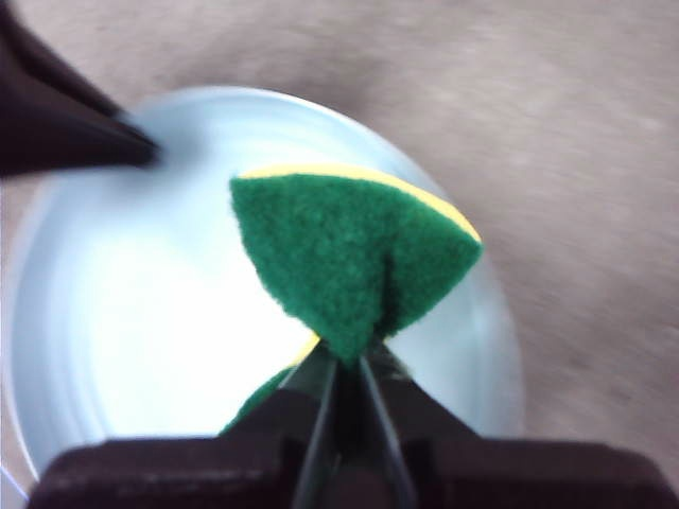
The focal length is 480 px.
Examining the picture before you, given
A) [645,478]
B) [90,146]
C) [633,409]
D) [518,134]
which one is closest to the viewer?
[645,478]

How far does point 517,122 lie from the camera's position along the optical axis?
30.3 centimetres

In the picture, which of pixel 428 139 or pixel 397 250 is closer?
pixel 397 250

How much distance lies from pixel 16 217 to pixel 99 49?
0.490 ft

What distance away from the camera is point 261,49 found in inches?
13.60

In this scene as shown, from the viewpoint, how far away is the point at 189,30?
1.190 ft

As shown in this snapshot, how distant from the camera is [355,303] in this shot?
121 millimetres

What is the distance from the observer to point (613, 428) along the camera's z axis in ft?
0.80

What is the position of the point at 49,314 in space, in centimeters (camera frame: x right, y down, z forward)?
(-14.3, 2.9, 23.0)

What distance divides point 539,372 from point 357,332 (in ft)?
0.56

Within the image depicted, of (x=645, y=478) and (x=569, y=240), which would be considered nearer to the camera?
(x=645, y=478)

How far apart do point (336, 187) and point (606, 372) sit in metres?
0.20

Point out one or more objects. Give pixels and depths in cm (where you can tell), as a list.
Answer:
- plate [139,319]
- sponge [354,248]: 12.5 cm

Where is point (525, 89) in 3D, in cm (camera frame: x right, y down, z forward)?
(11.5, -10.6, 31.0)

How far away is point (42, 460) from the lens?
0.23m

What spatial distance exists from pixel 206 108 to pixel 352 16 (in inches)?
6.38

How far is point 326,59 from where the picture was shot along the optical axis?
1.090 ft

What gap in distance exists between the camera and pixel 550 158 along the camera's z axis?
0.29 metres
